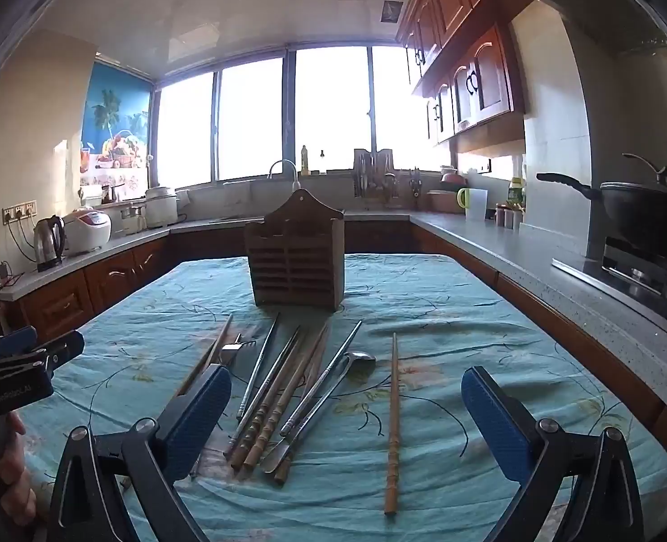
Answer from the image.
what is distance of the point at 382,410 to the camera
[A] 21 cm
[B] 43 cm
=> A
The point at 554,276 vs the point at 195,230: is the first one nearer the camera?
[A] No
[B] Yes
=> B
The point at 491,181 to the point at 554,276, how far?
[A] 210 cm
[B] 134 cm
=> B
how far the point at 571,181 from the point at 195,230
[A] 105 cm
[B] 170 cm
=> B
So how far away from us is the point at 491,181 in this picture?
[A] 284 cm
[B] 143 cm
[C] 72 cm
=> B
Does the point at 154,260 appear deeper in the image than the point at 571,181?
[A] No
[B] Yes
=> B
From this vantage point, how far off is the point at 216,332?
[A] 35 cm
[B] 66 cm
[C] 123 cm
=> A
